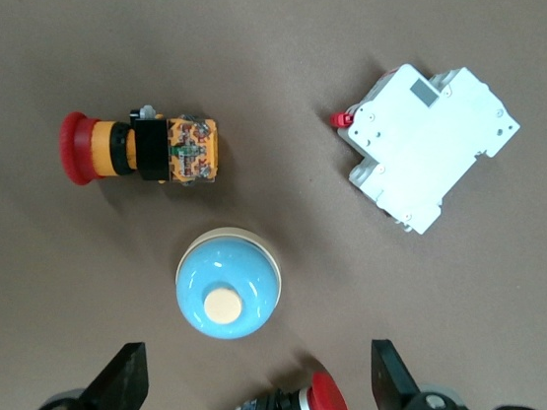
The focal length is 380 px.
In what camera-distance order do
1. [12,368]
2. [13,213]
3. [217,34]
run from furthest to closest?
[12,368]
[13,213]
[217,34]

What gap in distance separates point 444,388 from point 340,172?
16.7 cm

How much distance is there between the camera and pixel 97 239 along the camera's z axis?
23.6 cm

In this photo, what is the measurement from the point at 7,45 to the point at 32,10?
0.024 m

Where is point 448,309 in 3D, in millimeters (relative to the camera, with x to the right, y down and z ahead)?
(114, 68, 243)

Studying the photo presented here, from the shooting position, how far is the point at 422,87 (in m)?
0.183

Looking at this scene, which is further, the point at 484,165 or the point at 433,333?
the point at 433,333

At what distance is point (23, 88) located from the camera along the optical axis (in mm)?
217

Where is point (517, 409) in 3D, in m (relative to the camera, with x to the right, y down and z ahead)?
(0.063, 0.052, 0.095)

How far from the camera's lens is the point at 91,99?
0.218 metres

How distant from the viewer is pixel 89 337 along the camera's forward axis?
9.82 inches

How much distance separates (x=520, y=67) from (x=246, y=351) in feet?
0.784

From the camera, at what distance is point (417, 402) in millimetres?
103

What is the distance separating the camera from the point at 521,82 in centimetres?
21.4

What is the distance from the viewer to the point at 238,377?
25.5 cm

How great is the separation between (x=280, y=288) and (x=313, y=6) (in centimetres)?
16.1

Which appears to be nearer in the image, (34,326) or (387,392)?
(387,392)

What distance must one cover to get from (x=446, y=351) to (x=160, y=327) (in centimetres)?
19.0

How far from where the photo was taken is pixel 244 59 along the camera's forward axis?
213mm

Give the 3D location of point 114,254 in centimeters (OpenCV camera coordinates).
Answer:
(-9.8, 3.1, 23.8)

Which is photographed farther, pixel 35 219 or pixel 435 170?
pixel 35 219

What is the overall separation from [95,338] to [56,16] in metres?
0.194

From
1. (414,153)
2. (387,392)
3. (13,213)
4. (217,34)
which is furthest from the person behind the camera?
(13,213)
